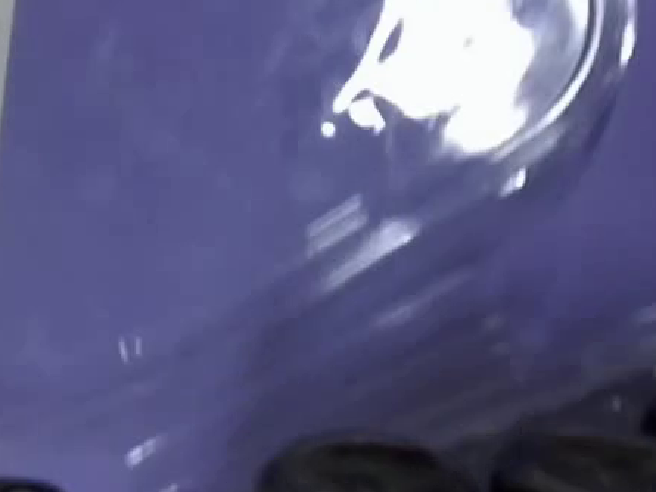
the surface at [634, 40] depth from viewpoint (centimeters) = 23.6
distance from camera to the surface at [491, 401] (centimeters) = 25.1
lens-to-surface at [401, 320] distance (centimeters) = 24.7
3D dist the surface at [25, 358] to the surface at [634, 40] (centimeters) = 15.0
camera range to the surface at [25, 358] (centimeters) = 25.3
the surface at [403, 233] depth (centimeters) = 24.3
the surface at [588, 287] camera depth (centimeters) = 24.6
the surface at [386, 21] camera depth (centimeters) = 23.2
